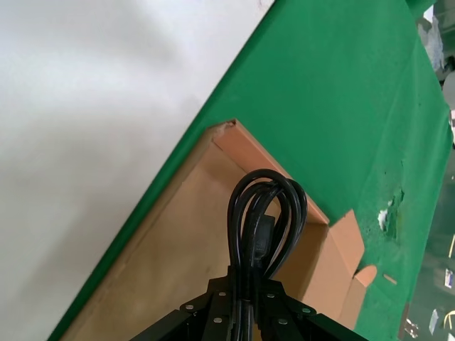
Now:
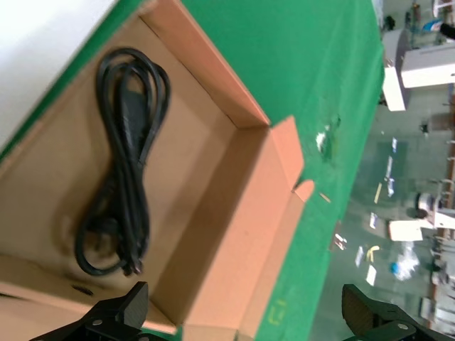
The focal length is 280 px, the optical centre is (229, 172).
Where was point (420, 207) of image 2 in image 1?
out of view
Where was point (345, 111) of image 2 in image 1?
[409, 183]
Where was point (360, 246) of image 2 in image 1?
[434, 310]
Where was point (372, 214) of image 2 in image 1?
[447, 271]
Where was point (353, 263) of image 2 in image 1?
[427, 330]
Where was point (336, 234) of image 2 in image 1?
[406, 319]
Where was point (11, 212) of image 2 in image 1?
[90, 331]
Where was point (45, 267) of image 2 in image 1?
out of view
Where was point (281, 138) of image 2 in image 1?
[341, 233]
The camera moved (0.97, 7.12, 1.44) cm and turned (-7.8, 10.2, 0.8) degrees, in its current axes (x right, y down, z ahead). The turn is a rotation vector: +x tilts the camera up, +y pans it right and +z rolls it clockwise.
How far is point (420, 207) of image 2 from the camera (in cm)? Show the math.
In image 1: out of view, so can't triangulate
Estimated depth ≈ 475.6 cm
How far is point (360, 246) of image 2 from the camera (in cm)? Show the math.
In image 1: (434, 310)
Lens distortion: small
Corrected for the turn = (434, 310) rotated by (7.8, -10.2, -0.8) degrees = (359, 252)
Parallax in y = 252 - 246 = 6 px, too small to triangulate
Estimated depth ≈ 294.0 cm
